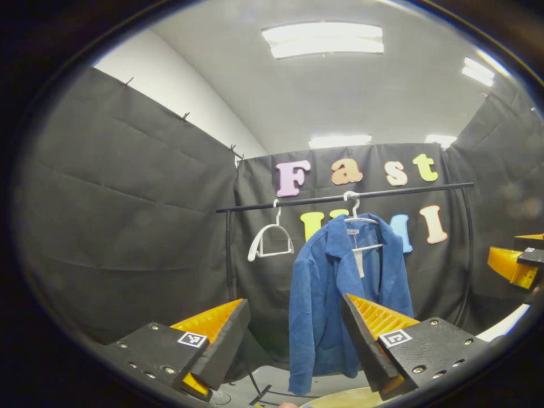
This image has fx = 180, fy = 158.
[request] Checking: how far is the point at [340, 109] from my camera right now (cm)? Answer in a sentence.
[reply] Looking through the camera, the point at [340, 109] is about 239.5 cm away.
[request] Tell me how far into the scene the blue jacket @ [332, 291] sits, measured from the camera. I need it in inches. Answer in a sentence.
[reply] From the lens, the blue jacket @ [332, 291] is about 17.6 in away.
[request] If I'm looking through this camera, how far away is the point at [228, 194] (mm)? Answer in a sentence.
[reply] The z-distance from the camera to the point at [228, 194] is 1561 mm.
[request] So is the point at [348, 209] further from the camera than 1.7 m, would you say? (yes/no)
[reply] No.
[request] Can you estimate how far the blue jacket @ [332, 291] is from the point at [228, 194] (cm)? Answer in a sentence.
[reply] Going straight from the point at [228, 194] to the blue jacket @ [332, 291] covers 130.4 cm.
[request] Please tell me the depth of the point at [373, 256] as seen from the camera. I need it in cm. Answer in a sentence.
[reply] The distance from the camera to the point at [373, 256] is 52.9 cm.
